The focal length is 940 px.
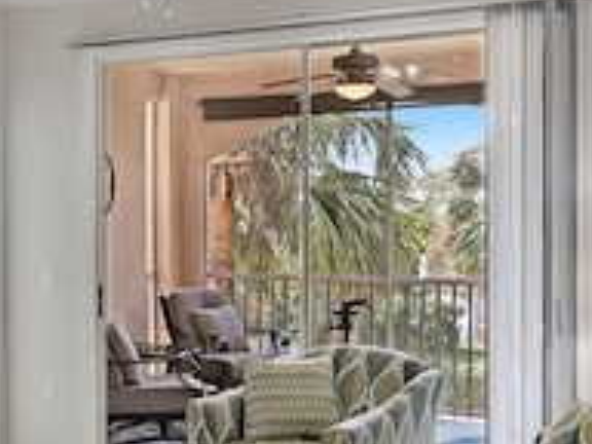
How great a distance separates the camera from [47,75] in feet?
16.8

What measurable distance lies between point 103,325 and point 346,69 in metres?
1.86

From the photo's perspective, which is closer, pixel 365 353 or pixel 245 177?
pixel 365 353

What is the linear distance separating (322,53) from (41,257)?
1.86 metres

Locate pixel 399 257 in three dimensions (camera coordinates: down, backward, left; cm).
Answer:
(18, -502, -49)

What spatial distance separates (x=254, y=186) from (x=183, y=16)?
1045 mm

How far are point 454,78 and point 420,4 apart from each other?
0.45 metres

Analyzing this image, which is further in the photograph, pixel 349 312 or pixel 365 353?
pixel 349 312

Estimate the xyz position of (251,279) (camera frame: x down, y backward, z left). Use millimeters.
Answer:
(329, -5485, 278)

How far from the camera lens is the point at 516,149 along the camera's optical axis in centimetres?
449

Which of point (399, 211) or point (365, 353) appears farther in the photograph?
point (399, 211)

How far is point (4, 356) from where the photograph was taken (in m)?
5.11

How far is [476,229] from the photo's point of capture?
4.84 m

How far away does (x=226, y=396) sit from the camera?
4032mm

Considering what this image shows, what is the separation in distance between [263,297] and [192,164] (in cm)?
90

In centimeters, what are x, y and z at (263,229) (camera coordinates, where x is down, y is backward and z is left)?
(4, -535, 20)

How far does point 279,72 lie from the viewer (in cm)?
514

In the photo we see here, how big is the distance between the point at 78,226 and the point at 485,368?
2.16m

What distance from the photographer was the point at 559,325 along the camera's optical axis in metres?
4.47

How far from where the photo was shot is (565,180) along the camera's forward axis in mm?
4453

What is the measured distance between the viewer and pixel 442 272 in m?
4.97
